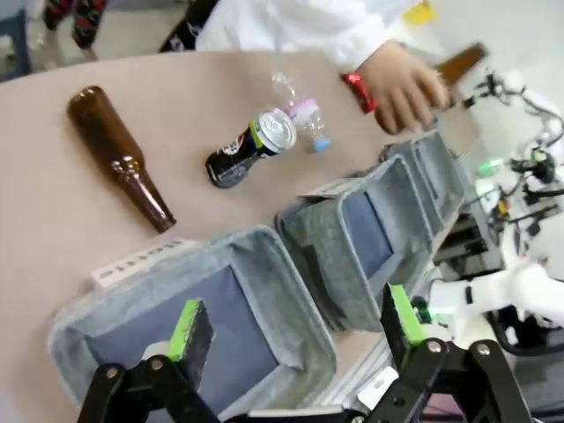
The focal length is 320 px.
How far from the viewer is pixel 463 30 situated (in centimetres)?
227.3

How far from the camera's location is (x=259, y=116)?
34.9 cm

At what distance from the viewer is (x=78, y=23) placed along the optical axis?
90.7 cm

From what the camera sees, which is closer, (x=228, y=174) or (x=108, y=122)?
(x=108, y=122)

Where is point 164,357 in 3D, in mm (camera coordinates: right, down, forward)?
(-41, 49, 98)

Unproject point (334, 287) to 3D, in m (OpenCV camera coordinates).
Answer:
(0.074, 0.101, 0.440)

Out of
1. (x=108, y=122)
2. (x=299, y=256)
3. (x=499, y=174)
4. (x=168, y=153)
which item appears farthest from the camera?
(x=499, y=174)

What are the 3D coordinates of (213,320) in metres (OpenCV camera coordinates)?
(-0.085, 0.129, 0.376)

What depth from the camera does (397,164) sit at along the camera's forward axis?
596mm

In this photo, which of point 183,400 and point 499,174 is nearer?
point 183,400

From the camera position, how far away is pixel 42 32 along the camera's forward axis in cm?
96.2

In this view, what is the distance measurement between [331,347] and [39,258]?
36.4 centimetres

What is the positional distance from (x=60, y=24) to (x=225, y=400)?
1.61m

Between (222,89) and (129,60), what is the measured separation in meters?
0.16

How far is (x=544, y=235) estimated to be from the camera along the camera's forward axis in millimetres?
2122

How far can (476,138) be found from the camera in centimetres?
216.3

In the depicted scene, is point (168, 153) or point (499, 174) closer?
point (168, 153)

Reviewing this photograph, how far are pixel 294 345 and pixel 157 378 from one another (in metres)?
0.36

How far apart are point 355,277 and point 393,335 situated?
303 millimetres

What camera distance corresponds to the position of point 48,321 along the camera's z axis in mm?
258

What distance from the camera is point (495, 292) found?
2.490ft

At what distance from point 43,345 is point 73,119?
0.25 meters

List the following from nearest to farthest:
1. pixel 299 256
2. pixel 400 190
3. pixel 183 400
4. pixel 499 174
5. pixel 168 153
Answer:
pixel 183 400 → pixel 168 153 → pixel 299 256 → pixel 400 190 → pixel 499 174
